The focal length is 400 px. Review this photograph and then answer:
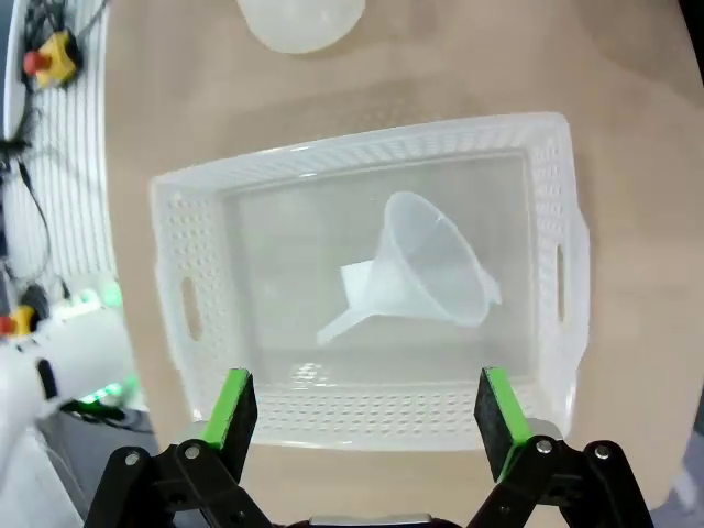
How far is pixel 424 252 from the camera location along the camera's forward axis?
0.306 m

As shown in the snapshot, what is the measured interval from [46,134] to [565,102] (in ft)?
2.636

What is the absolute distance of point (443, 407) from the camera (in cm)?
29.3

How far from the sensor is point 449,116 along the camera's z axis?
0.283 meters

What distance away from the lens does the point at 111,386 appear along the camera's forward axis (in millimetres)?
537

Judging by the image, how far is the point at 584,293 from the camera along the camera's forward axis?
8.47 inches

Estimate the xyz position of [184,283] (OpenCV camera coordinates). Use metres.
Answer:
(-0.141, 0.012, 0.313)

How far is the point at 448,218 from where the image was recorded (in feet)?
0.974

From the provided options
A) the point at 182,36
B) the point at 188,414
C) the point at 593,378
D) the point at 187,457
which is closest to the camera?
the point at 187,457

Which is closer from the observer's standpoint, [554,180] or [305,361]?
[554,180]

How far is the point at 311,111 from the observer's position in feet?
1.007

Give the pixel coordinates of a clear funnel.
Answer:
(436, 264)

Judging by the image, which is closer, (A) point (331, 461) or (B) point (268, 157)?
(B) point (268, 157)

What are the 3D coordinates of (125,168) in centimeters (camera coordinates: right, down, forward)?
(-23.6, -10.4, 35.9)

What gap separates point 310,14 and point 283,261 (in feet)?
0.709

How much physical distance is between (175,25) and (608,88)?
402 mm

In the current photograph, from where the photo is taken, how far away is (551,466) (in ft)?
0.265

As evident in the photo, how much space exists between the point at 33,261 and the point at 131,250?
461 millimetres
